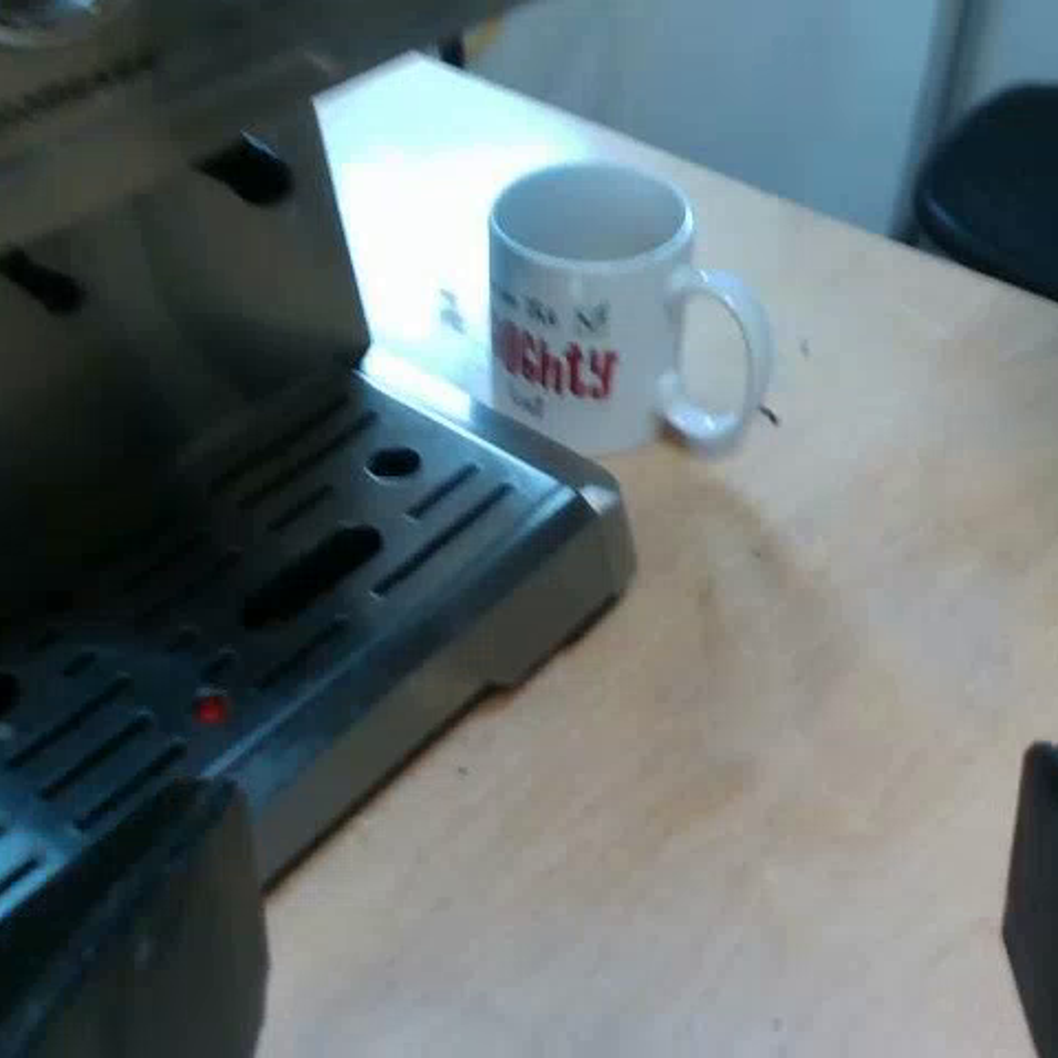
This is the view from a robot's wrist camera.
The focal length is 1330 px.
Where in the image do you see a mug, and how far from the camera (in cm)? [587, 309], 49.6cm
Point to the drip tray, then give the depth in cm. [311, 574], 42.5cm
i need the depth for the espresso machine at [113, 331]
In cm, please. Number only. 40.6
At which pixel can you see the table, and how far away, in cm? [862, 662], 47.8cm
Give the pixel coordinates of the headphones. no headphones in this image
